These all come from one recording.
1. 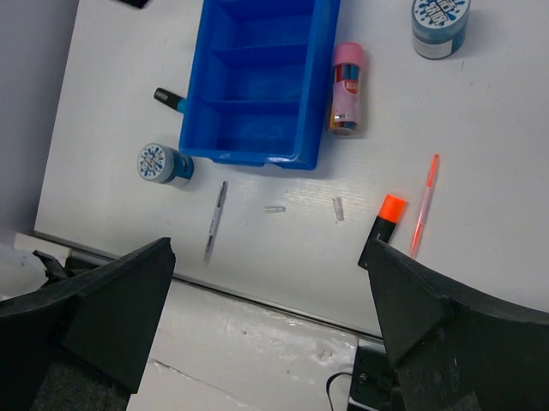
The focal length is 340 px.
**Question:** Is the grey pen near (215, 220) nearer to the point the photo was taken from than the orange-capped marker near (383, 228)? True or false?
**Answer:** false

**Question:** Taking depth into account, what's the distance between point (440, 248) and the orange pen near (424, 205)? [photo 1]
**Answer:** 5.8 cm

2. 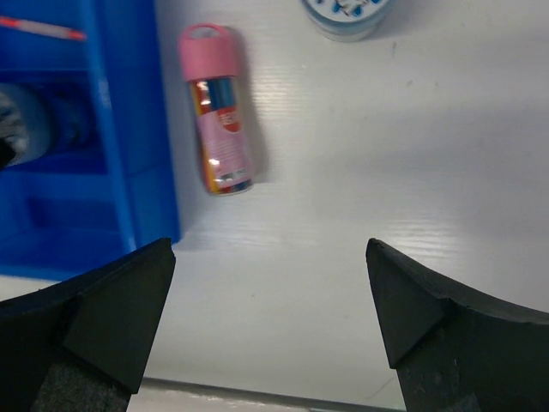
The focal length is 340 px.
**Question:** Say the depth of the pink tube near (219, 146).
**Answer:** 26.7 cm

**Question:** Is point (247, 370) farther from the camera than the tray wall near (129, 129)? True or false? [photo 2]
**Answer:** true

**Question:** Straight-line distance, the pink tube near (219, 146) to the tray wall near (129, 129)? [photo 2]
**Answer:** 6.8 cm

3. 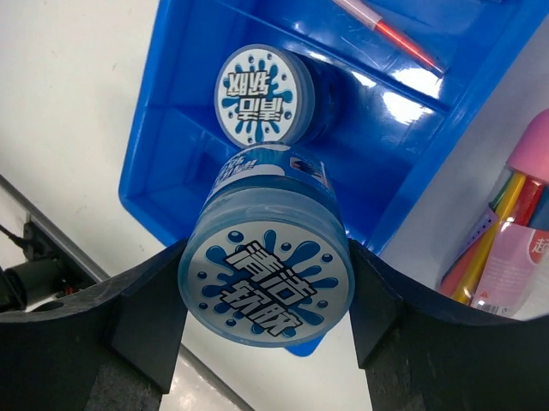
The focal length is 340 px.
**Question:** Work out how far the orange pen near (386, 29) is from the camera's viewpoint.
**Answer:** 21.5 cm

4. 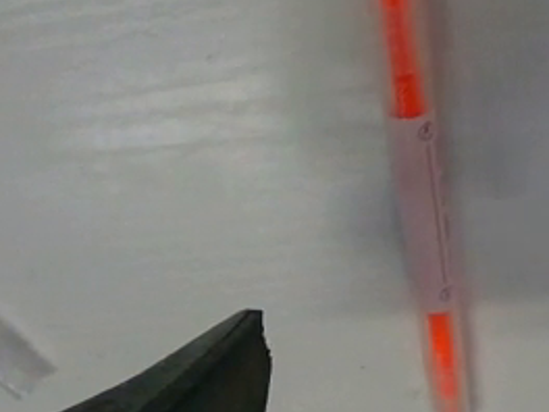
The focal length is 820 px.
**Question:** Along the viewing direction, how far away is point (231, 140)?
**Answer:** 17.0 cm

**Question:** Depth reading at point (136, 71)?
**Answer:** 16.5 cm

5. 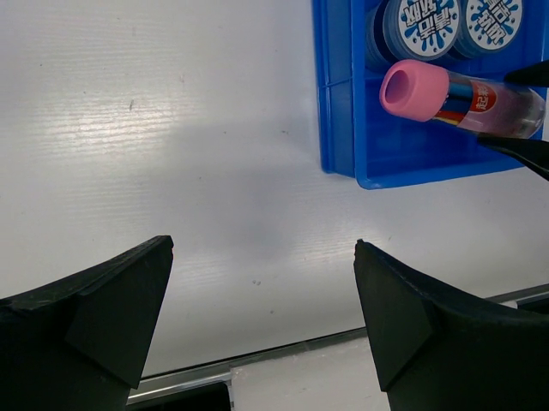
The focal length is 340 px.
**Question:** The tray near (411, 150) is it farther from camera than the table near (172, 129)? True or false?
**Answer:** true

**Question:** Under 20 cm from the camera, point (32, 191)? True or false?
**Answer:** false

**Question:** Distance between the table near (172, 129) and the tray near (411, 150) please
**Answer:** 25.5 cm

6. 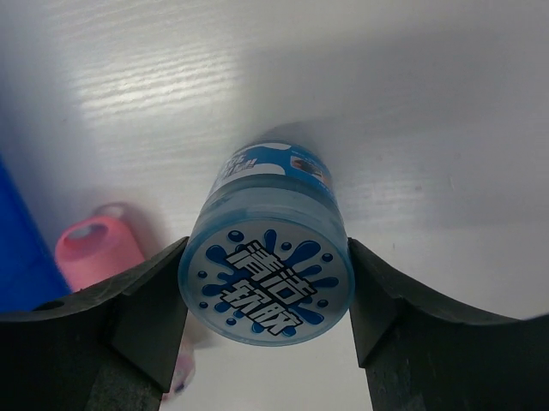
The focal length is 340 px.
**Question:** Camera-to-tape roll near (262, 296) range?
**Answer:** 11.8 cm

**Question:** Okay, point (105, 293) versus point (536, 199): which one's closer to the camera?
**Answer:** point (105, 293)

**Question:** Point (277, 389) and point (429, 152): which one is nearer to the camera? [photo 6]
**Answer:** point (429, 152)

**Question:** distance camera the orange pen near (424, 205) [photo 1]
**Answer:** 43.5 cm

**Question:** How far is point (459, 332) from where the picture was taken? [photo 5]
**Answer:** 6.4 cm

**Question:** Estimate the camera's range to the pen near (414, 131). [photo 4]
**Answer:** 15.8 cm

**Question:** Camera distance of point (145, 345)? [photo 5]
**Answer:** 12.2 cm

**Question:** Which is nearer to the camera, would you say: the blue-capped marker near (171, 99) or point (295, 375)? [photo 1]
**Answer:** point (295, 375)

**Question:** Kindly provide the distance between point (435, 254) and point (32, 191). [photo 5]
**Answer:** 43.7 cm

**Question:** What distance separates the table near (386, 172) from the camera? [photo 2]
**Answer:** 29.0 cm

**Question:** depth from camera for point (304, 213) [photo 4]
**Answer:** 17.7 cm

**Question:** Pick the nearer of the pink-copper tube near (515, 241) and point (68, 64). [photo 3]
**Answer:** the pink-copper tube near (515, 241)

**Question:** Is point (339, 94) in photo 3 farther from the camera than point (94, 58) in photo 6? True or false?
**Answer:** true

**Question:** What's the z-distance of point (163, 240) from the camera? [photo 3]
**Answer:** 26.2 cm

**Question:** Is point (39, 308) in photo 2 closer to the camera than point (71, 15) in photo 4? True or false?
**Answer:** true

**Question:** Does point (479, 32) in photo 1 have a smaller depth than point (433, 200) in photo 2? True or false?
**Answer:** false

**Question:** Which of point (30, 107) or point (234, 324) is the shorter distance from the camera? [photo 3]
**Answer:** point (234, 324)

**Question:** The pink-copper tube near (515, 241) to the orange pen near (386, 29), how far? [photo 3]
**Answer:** 14.9 cm

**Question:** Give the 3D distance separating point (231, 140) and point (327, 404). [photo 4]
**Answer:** 7.9 cm

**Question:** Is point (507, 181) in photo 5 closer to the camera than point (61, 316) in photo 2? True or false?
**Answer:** false

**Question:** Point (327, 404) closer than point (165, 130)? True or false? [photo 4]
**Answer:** false

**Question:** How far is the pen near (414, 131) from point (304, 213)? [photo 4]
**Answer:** 3.2 cm

